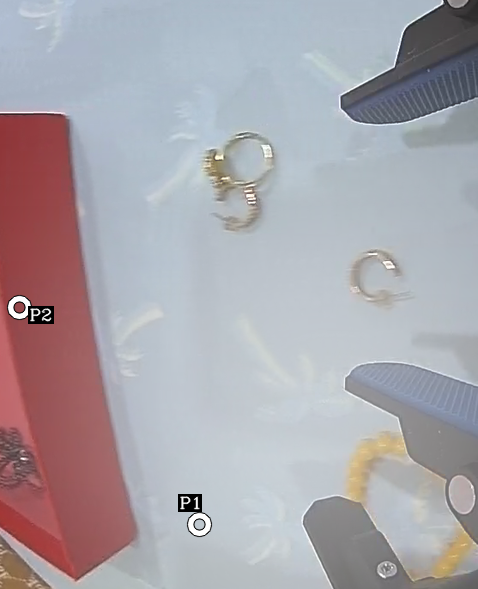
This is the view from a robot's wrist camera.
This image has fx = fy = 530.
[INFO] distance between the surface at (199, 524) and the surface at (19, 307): 13.8 cm
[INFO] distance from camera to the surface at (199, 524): 25.3 cm
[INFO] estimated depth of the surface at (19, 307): 22.1 cm
